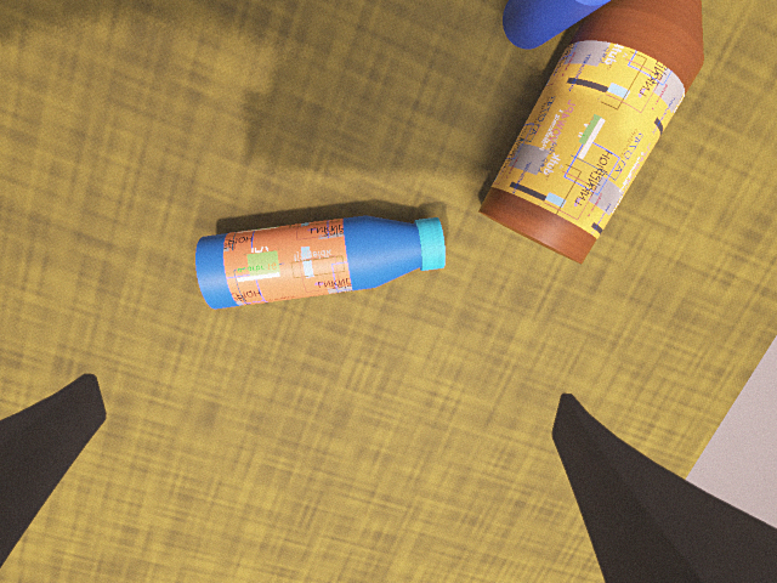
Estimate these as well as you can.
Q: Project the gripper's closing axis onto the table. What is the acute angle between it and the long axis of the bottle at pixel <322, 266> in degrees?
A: 9°.
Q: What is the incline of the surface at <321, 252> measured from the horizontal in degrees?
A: 20°.
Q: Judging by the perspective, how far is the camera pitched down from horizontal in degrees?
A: 74°.
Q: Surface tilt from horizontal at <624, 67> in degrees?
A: 23°.
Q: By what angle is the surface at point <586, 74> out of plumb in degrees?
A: 41°.
